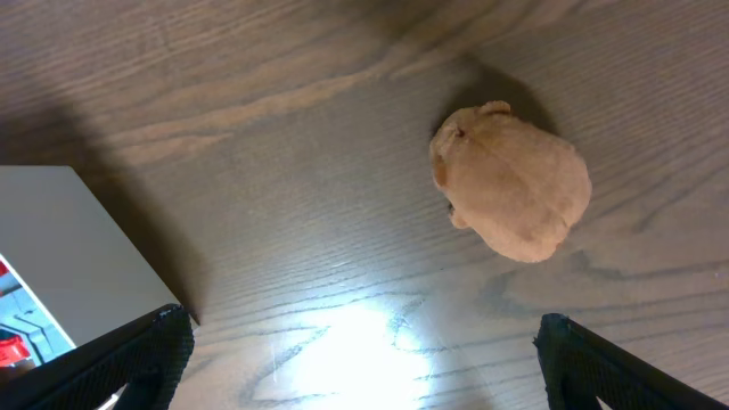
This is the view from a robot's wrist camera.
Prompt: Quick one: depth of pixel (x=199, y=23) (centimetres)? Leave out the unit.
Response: 30.6

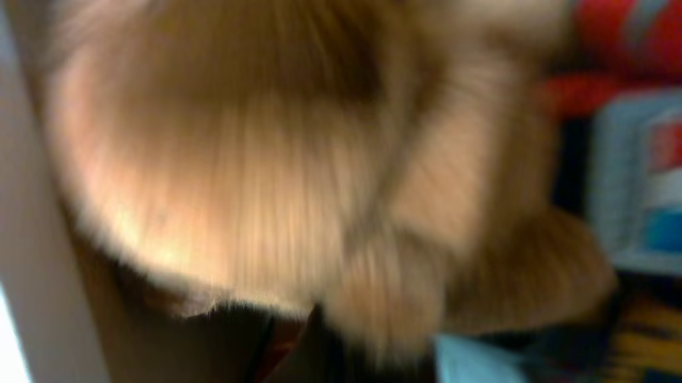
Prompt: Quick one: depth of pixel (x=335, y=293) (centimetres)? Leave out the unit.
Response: 6.9

